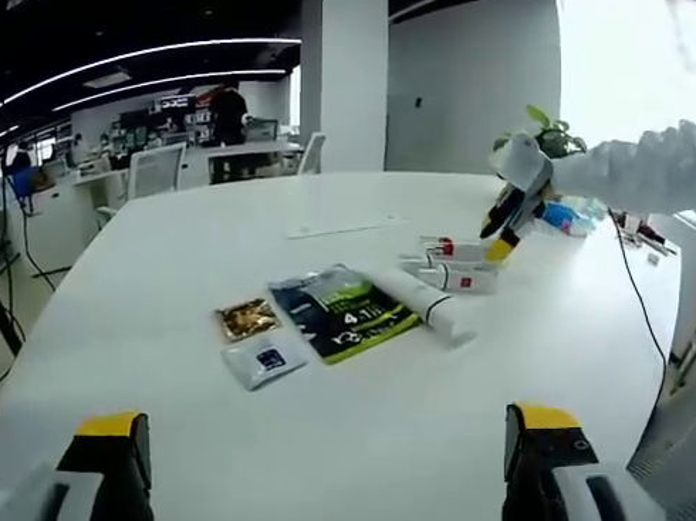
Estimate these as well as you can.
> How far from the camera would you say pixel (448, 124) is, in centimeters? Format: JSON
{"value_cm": 290}
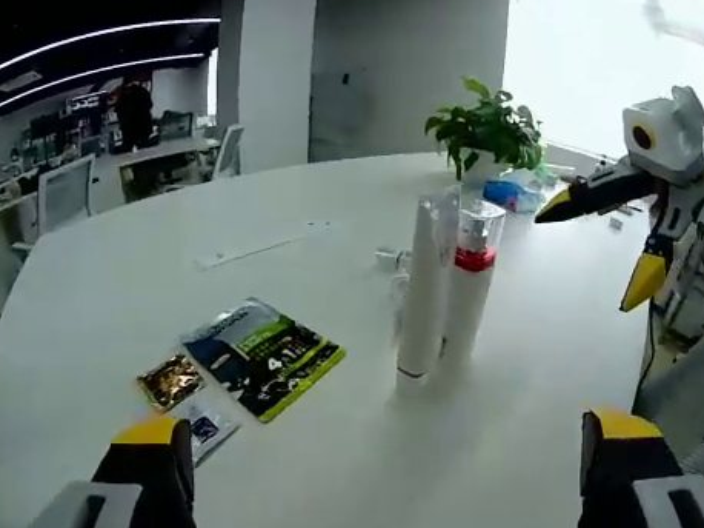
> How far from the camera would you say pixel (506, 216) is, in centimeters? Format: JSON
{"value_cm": 75}
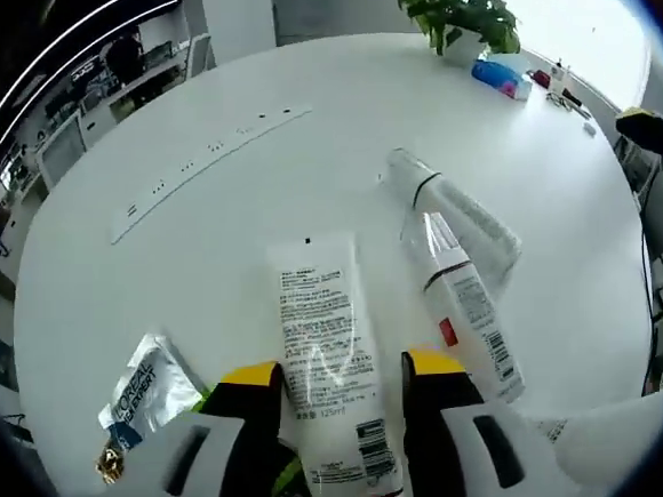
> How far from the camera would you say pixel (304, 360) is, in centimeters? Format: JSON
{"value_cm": 12}
